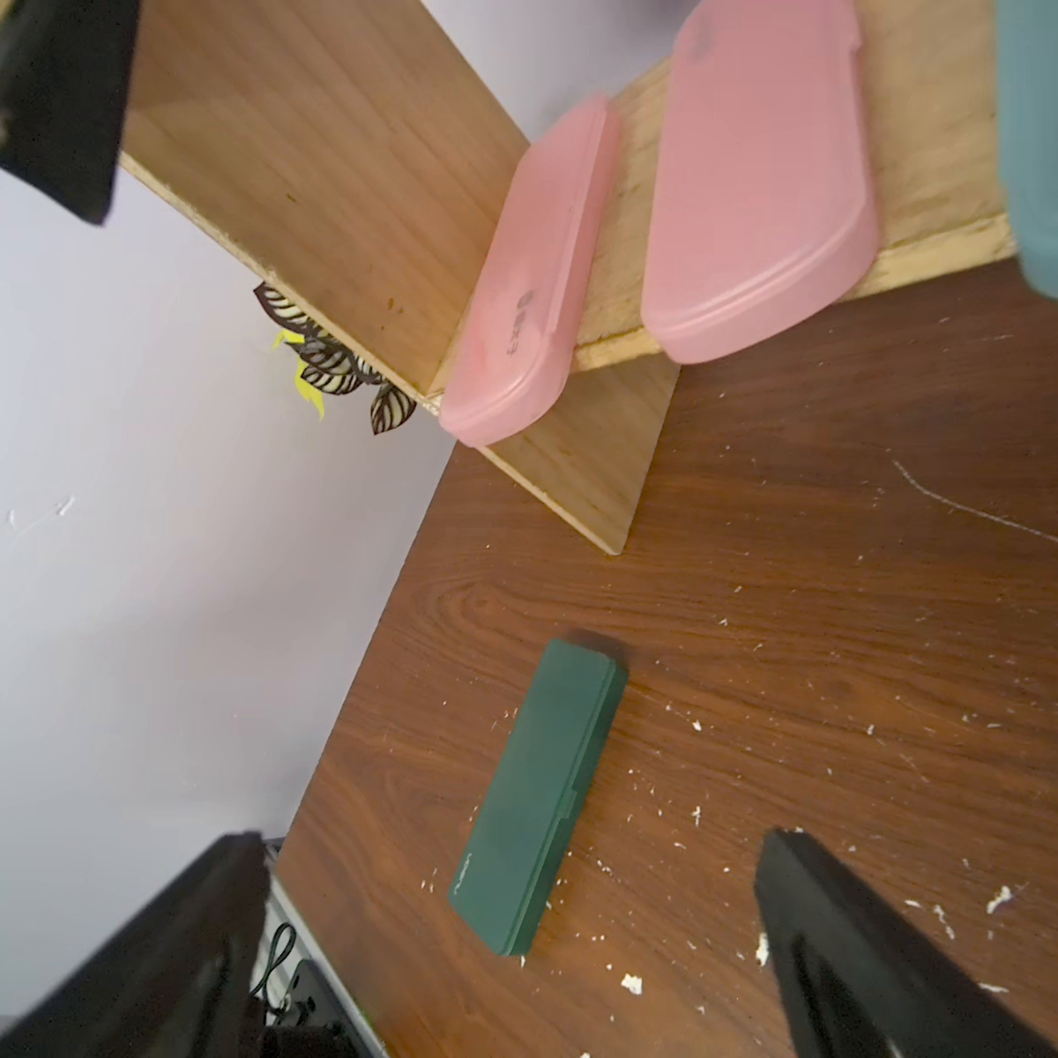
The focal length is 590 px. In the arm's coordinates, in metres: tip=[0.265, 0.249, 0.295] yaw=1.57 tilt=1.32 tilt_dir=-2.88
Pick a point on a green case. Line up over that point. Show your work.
Green case: at (549, 787)
Spot straight below the gripper: (978, 1022)
Gap right in the picture: about -0.192 m
Gap up in the picture: about 0.133 m
Picture right, in the arm's axes = (cos(yaw), sin(yaw)) = (cos(1.57), sin(1.57)) = (0.001, 1.000)
Picture up, in the arm's axes = (-sin(yaw), cos(yaw)) = (-1.000, 0.001)
Move = gap right * picture right + gap up * picture up = -0.192 * (0.001, 1.000) + 0.133 * (-1.000, 0.001) = (-0.133, -0.192) m
New position = tip + move = (0.265, 0.249) + (-0.133, -0.192) = (0.132, 0.057) m
Distance to move = sqrt((-0.133)^2 + (-0.192)^2) = 0.234 m
Lined up to begin with (within 0.02 m)? 0.234 >= 0.02, so no
